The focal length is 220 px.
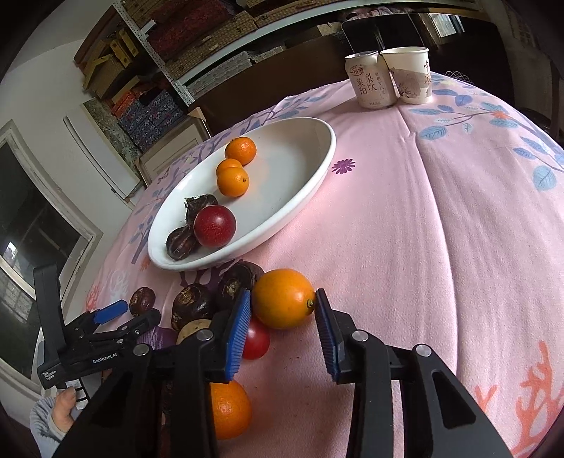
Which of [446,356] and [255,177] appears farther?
[255,177]

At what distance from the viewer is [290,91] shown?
89.9cm

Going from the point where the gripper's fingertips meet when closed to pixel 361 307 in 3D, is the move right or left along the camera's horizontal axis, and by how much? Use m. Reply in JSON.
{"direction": "right", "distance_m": 0.045}

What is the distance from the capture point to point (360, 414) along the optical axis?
4.0 cm

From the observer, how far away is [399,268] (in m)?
0.12

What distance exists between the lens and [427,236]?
0.396 ft

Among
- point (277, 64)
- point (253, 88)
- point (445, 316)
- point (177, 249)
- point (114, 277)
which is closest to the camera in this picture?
point (445, 316)

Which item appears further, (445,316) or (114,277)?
(114,277)

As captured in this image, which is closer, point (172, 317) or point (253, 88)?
point (172, 317)

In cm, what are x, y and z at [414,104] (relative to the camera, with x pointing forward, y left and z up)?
(22.7, -19.0, 19.8)

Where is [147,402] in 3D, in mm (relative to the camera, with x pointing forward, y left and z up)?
(42, 42, -50)

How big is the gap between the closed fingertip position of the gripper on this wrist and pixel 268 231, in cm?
5.0

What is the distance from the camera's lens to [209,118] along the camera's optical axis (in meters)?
1.03

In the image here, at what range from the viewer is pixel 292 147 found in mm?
266

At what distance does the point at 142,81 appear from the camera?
1.00m

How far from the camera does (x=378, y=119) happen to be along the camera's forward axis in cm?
23.8

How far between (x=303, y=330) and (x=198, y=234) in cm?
11.8

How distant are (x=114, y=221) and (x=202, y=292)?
1.40m

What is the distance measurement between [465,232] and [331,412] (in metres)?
0.14

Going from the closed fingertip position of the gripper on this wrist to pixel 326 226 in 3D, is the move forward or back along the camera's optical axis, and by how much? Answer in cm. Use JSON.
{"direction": "forward", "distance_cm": 4.0}

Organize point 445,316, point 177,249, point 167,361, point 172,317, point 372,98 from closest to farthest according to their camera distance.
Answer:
point 167,361
point 445,316
point 172,317
point 177,249
point 372,98

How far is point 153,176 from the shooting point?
1256 mm

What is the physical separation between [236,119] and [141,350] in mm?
1211

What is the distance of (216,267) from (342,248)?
117 mm

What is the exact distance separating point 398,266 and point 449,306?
0.138 feet

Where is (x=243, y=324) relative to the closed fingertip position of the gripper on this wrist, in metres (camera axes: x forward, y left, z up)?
(-0.032, 0.020, -0.004)

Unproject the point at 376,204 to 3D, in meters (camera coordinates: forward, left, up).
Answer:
(0.158, -0.073, 0.028)
